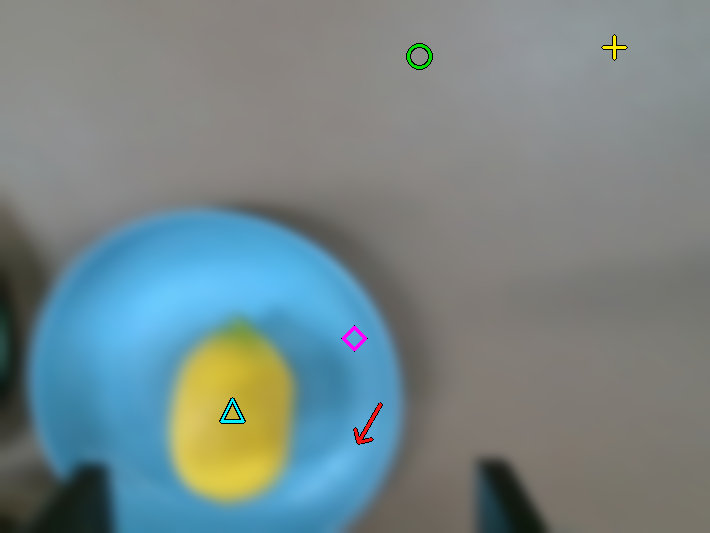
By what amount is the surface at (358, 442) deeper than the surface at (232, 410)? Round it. 0.05 meters
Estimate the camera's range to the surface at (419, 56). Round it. 0.31 meters
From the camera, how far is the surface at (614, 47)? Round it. 0.31 meters
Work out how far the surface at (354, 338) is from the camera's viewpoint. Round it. 0.33 meters
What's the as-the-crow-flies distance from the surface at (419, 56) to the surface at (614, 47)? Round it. 0.10 meters
